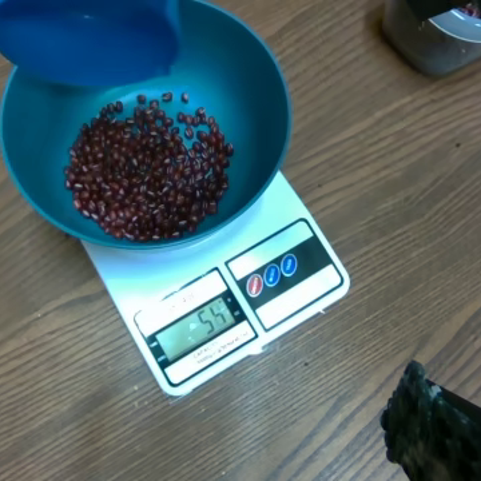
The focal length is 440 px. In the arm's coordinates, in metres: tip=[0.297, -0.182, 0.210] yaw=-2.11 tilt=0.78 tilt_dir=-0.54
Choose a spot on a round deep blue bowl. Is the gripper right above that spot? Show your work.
Round deep blue bowl: at (246, 96)
Where the gripper would land: (189, 388)
Offset right in the image: about 0.036 m
Offset up in the image: about 0.185 m
Image right, in the arm's axes = (cos(yaw), sin(yaw)) = (cos(-2.11), sin(-2.11)) = (-0.513, -0.858)
Image up, in the arm's axes = (-sin(yaw), cos(yaw)) = (0.858, -0.513)
Move = offset right * image right + offset up * image up = 0.036 * (-0.513, -0.858) + 0.185 * (0.858, -0.513) = (0.140, -0.126) m
Goal = tip + move = (0.297, -0.182) + (0.140, -0.126) = (0.437, -0.308) m
Distance to move = sqrt(0.140^2 + (-0.126)^2) = 0.188 m
Lined up (within 0.02 m)? 0.188 >= 0.02, so no
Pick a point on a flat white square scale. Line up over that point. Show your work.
Flat white square scale: at (203, 321)
Where the gripper would land: (189, 388)
Offset right in the image: about 0.009 m
Offset up in the image: about 0.044 m
Image right, in the arm's axes = (cos(yaw), sin(yaw)) = (cos(-2.11), sin(-2.11)) = (-0.513, -0.858)
Image up, in the arm's axes = (-sin(yaw), cos(yaw)) = (0.858, -0.513)
Move = offset right * image right + offset up * image up = 0.009 * (-0.513, -0.858) + 0.044 * (0.858, -0.513) = (0.033, -0.030) m
Goal = tip + move = (0.297, -0.182) + (0.033, -0.030) = (0.330, -0.212) m
Distance to move = sqrt(0.033^2 + (-0.030)^2) = 0.045 m
Lined up before moving (within 0.02 m)? 0.045 >= 0.02, so no
